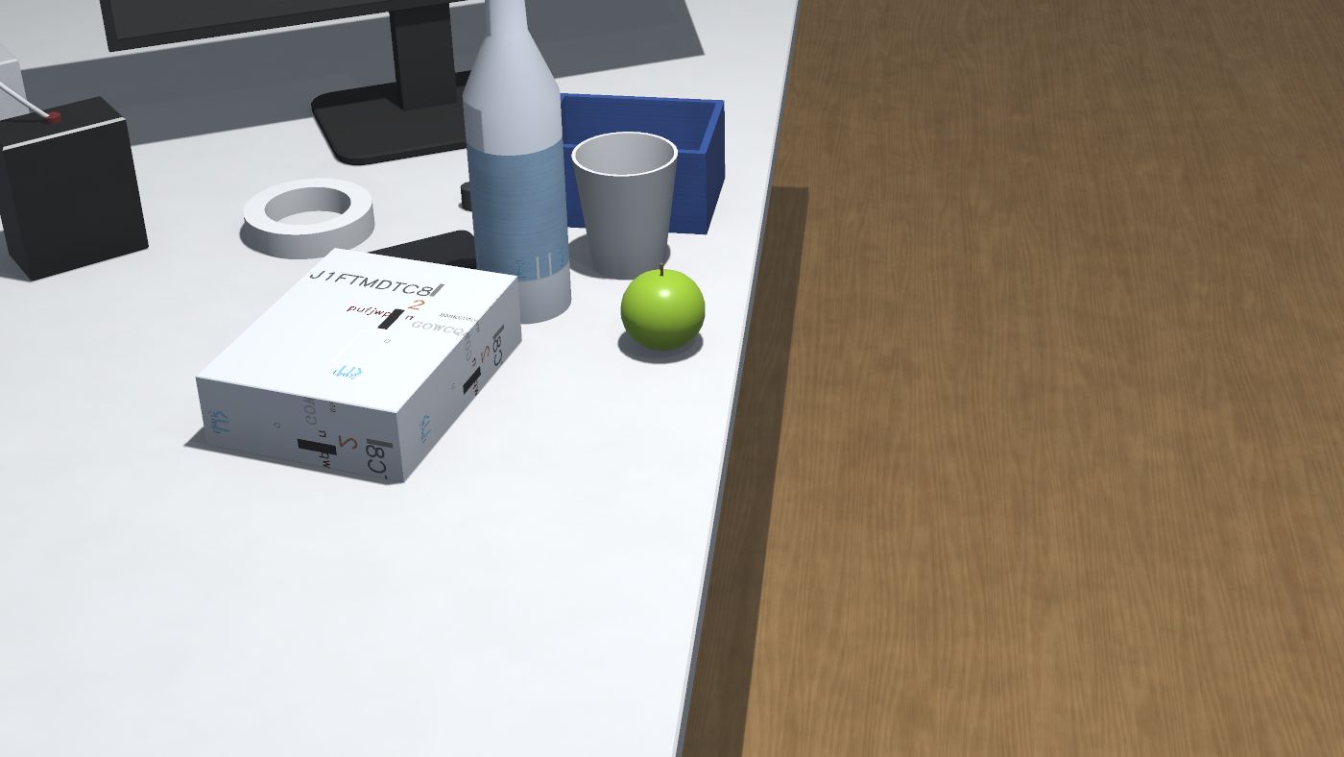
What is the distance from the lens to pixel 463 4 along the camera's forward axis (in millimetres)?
2221

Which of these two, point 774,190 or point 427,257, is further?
point 774,190

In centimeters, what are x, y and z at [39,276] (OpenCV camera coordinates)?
(-54.1, -8.7, 166.8)

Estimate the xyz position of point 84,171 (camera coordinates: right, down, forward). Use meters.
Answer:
(-0.498, -0.175, 1.650)

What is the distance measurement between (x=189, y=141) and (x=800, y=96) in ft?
8.067

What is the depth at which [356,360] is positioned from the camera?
142.3 centimetres

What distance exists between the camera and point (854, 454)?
3.018 meters

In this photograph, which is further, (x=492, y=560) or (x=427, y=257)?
(x=427, y=257)

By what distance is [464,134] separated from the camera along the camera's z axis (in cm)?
188.5

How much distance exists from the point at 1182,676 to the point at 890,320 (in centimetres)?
100.1

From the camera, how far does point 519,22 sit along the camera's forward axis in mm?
1480

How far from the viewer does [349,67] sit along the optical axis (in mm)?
2065

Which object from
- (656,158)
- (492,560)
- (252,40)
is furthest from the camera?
(252,40)

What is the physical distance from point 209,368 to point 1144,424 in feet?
6.495

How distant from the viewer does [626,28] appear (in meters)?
2.146

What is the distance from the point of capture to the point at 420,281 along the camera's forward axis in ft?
5.002

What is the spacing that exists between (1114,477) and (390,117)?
1.452 m

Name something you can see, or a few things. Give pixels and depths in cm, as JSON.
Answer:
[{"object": "box", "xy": [362, 363], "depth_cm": 141.9}]
